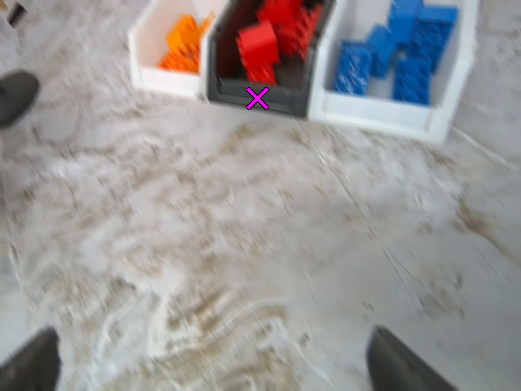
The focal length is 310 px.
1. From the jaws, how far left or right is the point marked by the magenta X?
Best guess: 52 millimeters right.
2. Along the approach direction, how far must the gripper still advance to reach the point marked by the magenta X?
Roughly 283 millimeters ahead of the tips.
